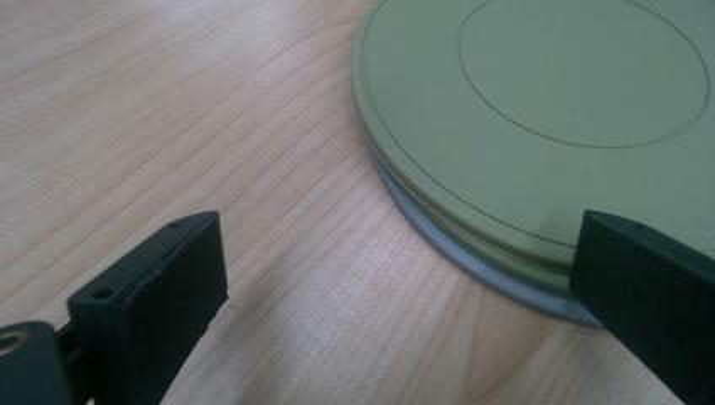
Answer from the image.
What is the distance between the camera and the green plate seen at (542, 110)? A rough figure will do.
Answer:
4 inches
Estimate how far the spot at pixel (518, 22) lies from the green plate seen at (542, 110) in the physical scene. A rough figure will do.
Answer:
2 inches
Does the spot at pixel (636, 299) appear closer to the camera than the grey plate seen at (473, 260) in this picture? Answer yes or no.
Answer:
Yes
Which is more close to camera, the spot at pixel (518, 22) or the spot at pixel (564, 373)?
Answer:
The spot at pixel (564, 373)
Between the grey plate seen at (473, 260) and the spot at pixel (633, 189), what's the distance? A rough figure will do.
Answer:
2 inches
So how far is the spot at pixel (258, 284) from the spot at pixel (564, 373)? A rough figure will do.
Answer:
3 inches
